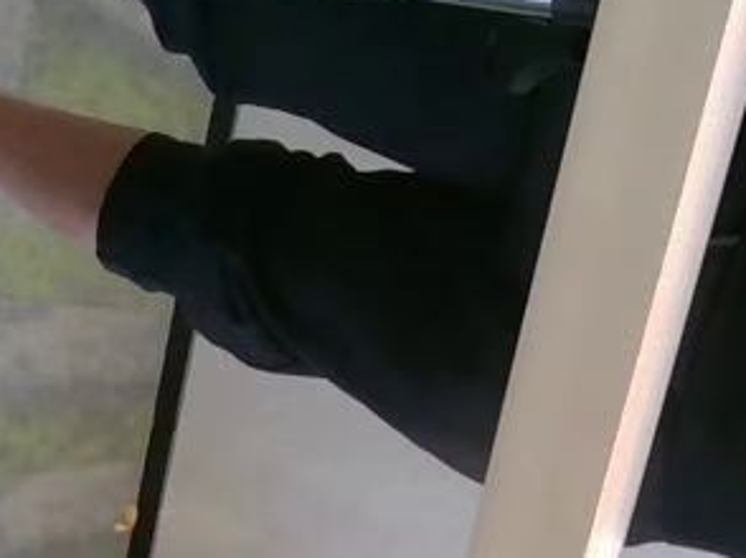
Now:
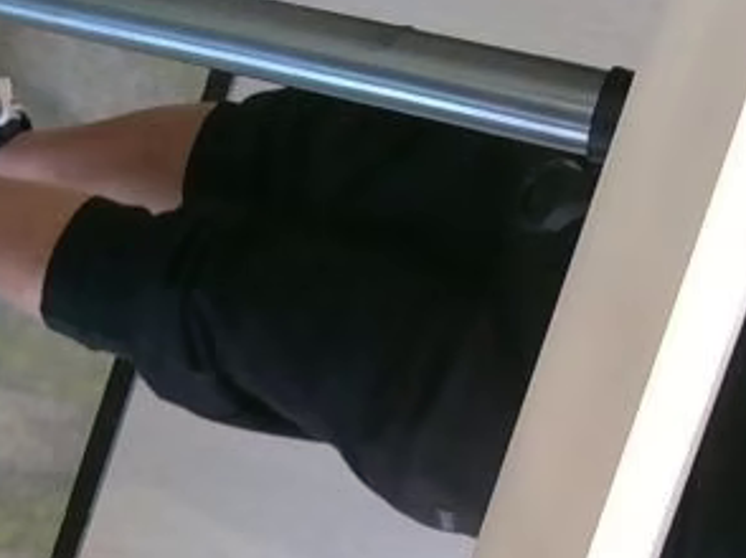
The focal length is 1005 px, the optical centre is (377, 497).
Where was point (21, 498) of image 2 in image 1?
[112, 410]
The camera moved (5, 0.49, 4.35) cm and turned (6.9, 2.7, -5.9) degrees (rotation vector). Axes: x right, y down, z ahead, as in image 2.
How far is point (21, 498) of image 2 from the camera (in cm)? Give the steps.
Match in image 1: (112, 410)
Lens distortion: small
With the camera's turn undone = (112, 410) rotated by (-6.9, -2.7, 5.9) degrees = (66, 501)
Parallax in x = 66 - 21 = 45 px
Pixels from centre = 66 - 377 = -311 px
Depth = (focal length * move right - pixels from centre * move ahead) / parallax = (1005 * 5 - (-311) * 4.35) / 45 = (5025 - (-1352.85)) / 45 = 6377.85 / 45 = 141.7 cm
